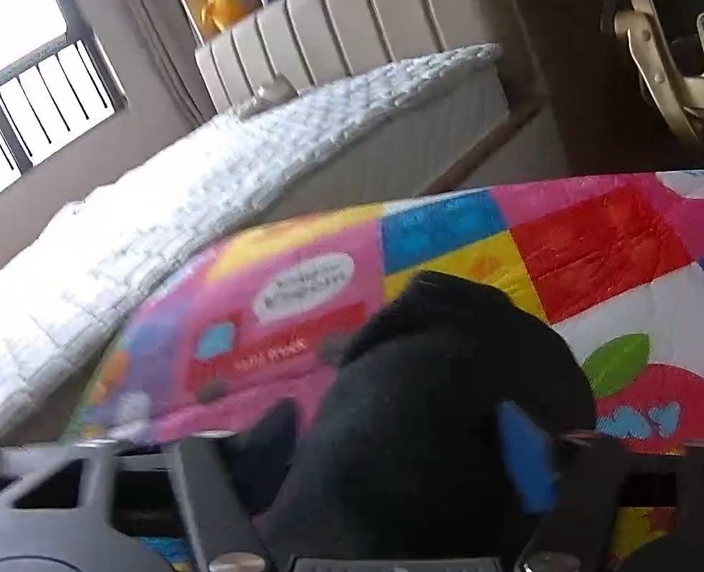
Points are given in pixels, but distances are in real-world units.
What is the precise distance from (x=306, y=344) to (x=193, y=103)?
104.65 inches

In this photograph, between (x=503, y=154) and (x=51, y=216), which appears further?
(x=51, y=216)

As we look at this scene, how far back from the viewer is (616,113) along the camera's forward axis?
4.593ft

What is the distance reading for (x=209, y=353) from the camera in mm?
404

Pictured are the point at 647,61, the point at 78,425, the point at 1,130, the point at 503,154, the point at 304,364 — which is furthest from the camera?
the point at 1,130

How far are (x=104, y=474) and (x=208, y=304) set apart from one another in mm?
393

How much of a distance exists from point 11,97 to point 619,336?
298.4cm

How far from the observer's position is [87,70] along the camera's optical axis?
96.47 inches

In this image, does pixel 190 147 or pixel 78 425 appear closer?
pixel 78 425

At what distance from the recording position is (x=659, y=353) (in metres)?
0.229

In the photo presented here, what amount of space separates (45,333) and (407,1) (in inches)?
44.06

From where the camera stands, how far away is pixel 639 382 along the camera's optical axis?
22.3 cm

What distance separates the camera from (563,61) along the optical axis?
4.071ft

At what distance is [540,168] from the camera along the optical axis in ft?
4.062

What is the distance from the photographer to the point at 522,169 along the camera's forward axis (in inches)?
46.72

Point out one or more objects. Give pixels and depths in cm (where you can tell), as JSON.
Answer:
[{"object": "white quilted cover", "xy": [218, 197]}, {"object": "beige padded headboard", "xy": [346, 5], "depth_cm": 136.6}]

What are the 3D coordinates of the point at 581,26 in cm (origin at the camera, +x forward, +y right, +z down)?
(124.8, 61.6, -71.5)

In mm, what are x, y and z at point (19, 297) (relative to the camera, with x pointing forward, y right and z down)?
(1072, -775, 28)
